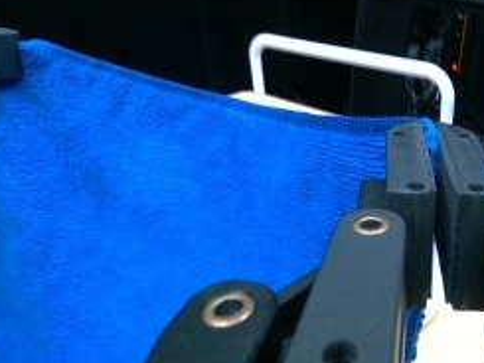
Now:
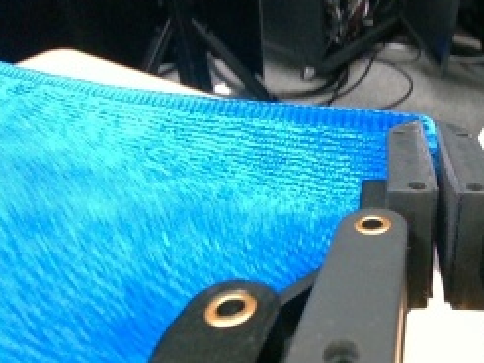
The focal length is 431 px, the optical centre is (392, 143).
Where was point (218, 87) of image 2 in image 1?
hidden
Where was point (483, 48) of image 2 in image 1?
out of view
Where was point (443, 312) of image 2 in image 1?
out of view
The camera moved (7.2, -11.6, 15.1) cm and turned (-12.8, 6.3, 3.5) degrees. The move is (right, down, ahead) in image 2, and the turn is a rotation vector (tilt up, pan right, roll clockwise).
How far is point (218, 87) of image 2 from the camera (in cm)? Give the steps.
Match in image 1: hidden, so can't triangulate
Estimated depth ≈ 152.8 cm
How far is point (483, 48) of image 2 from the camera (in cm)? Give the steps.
Match in image 1: out of view, so can't triangulate
Estimated depth ≈ 195.7 cm
